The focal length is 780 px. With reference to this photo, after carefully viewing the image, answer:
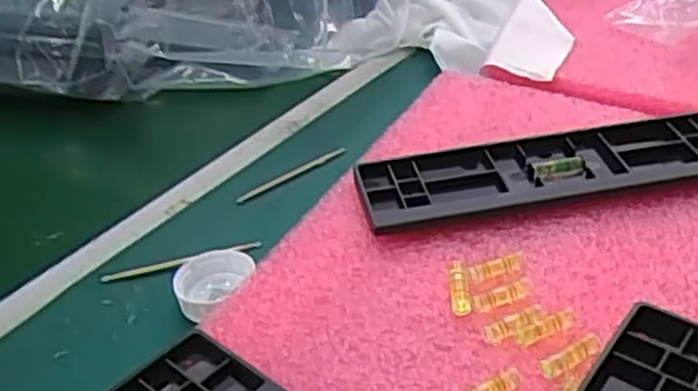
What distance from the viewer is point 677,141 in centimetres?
32.3

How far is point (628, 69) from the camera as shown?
1.275 ft

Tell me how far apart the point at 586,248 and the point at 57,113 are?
31.7cm

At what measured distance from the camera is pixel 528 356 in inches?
9.55

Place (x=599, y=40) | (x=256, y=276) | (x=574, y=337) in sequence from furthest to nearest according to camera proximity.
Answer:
(x=599, y=40) > (x=256, y=276) > (x=574, y=337)

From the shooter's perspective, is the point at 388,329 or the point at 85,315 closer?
the point at 388,329

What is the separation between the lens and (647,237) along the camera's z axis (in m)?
0.286

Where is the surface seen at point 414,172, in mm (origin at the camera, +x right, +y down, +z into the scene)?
(27, -9, 319)

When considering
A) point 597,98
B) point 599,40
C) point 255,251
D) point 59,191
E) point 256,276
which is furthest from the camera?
point 59,191

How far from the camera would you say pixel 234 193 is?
13.80 inches

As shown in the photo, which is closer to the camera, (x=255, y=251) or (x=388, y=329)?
(x=388, y=329)

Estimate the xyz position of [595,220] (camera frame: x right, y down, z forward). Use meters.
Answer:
(0.093, 0.009, 0.296)

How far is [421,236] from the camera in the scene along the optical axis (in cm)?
29.2

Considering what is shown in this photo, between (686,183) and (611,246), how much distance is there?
0.047m

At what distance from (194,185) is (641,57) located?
0.232 m

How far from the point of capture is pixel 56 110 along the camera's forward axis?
0.457m

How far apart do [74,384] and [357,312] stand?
10.2cm

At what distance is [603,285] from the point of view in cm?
26.8

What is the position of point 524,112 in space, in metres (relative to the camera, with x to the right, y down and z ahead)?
(0.080, -0.038, 0.359)

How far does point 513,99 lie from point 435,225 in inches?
4.18

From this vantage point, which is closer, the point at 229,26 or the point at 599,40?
the point at 599,40

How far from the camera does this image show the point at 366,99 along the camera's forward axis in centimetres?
41.4

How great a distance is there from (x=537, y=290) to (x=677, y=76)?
175 millimetres
